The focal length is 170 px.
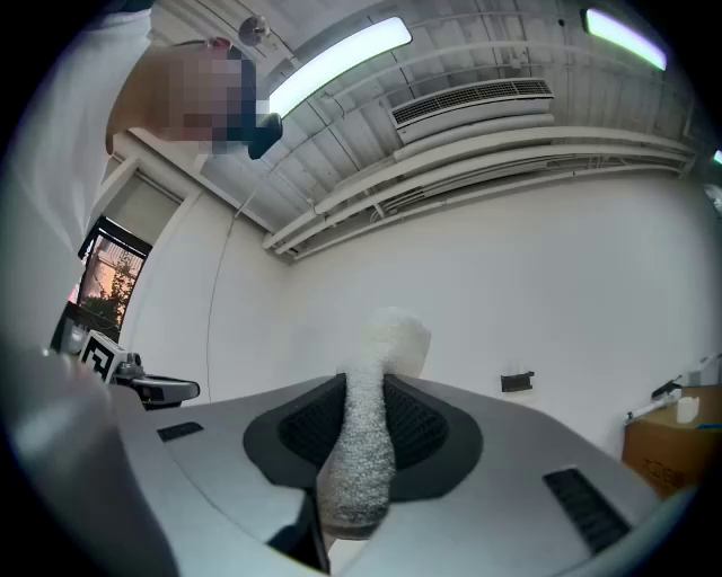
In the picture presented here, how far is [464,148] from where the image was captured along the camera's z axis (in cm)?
103.7

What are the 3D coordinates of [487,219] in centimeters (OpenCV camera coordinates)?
(115.9, -65.1, 129.2)

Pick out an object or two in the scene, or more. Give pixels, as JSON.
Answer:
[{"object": "air vent", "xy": [468, 101]}]

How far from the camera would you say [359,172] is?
1606 millimetres

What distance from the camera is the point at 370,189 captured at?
159.2 cm

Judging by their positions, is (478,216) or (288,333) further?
(288,333)

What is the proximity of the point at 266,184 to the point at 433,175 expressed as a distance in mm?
1972

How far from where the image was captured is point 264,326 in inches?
81.38

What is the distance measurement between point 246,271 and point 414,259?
2.10 m

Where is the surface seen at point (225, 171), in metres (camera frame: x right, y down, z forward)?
(-1.742, -1.498, 1.543)

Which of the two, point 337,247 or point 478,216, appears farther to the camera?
point 337,247

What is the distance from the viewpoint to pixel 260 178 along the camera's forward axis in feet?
5.68

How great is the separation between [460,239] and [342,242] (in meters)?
1.44

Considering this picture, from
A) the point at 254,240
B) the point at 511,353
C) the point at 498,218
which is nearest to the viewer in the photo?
the point at 511,353

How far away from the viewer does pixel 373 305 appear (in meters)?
1.55

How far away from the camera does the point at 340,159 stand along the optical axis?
1.59m

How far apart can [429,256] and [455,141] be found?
104.8cm

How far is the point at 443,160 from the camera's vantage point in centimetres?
123.5
